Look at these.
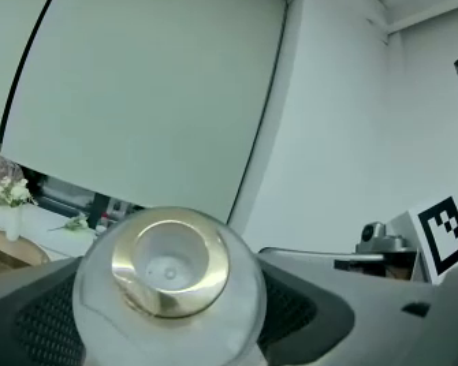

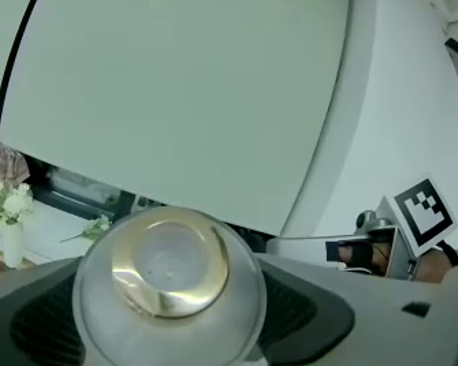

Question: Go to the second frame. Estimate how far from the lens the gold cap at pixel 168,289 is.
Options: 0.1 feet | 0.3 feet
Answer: 0.3 feet

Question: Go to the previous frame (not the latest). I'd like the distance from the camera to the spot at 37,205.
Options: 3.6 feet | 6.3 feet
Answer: 3.6 feet

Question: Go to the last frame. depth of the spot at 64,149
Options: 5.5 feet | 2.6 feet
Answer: 2.6 feet

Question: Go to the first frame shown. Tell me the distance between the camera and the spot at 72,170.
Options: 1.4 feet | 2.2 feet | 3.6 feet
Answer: 3.6 feet

